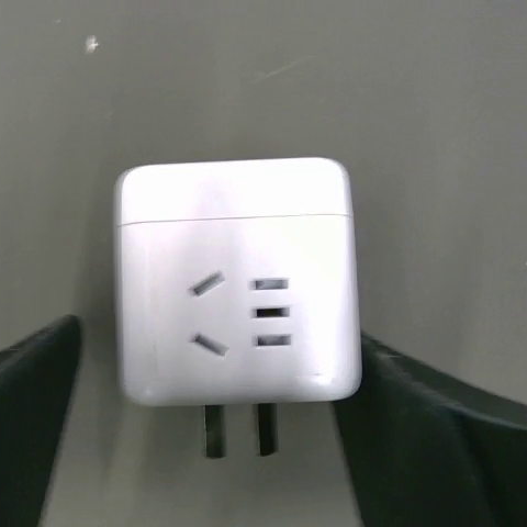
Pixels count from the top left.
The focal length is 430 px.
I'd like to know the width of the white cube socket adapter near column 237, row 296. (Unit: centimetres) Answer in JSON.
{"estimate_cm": 5.5}
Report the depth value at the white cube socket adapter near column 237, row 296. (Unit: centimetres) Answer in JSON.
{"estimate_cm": 9.6}
